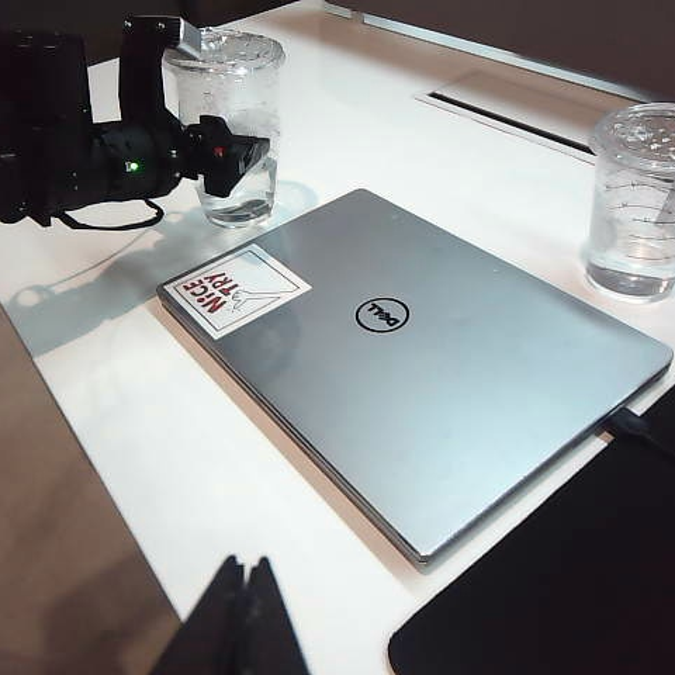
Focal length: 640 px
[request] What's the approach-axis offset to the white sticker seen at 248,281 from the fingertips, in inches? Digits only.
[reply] 16.3
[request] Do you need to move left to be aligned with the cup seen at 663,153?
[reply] No.
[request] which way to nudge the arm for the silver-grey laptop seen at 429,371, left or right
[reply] right
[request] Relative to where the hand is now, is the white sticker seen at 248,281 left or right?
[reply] left
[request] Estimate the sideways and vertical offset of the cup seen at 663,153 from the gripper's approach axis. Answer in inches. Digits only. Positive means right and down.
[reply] (9.0, 1.4)
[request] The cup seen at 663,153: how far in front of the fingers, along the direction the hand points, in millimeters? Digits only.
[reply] 359
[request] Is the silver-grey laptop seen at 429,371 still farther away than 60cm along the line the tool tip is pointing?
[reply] No.
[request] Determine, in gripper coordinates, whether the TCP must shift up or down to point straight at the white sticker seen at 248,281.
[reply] down
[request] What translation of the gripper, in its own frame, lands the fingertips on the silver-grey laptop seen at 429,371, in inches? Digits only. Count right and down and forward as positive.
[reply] (3.3, 6.5, 11.7)
